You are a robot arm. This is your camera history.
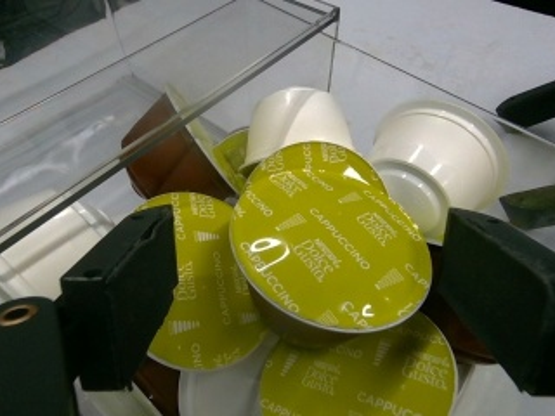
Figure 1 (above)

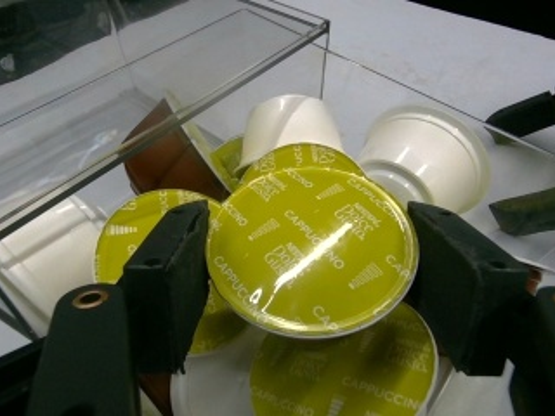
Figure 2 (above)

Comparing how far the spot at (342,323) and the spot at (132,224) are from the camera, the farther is the spot at (132,224).
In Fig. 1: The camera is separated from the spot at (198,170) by 12.8 cm.
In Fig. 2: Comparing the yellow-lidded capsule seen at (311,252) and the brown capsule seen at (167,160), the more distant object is the brown capsule.
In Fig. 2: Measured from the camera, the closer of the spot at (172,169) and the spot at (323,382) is the spot at (323,382).
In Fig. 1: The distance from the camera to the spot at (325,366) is 9.8 cm.
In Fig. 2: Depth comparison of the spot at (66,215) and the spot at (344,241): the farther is the spot at (66,215).
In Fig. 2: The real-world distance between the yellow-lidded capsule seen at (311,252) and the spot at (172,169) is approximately 7.5 cm.
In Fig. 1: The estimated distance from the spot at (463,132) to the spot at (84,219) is 13.4 cm.
